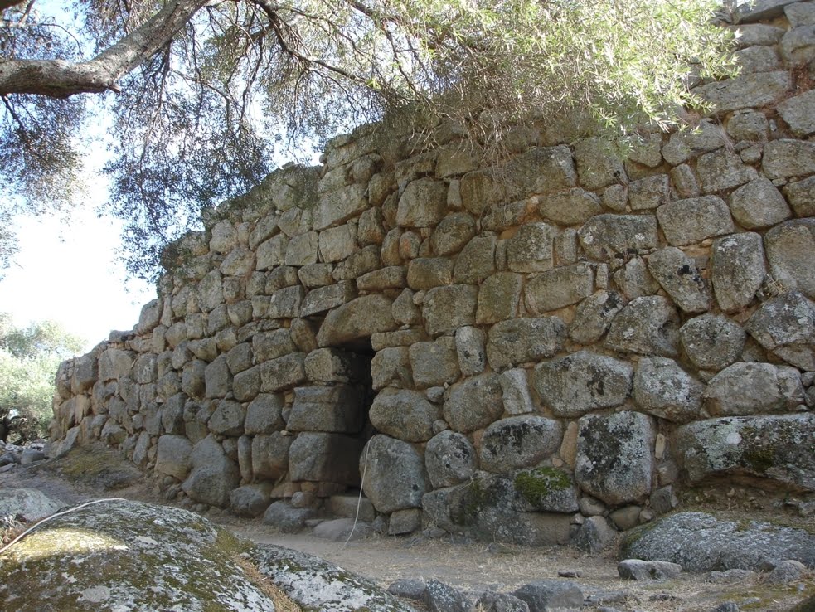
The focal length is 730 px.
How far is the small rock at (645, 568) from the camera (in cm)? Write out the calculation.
Edges: (617, 568), (681, 572)
Actual size ≈ 31.5 cm
Size in pixels = √((681 - 617)² + (572 - 568)²) = 64 px
Depth = focal length × actual size / size in pixels = 730 × 31.5 / 64 = 359.3 cm
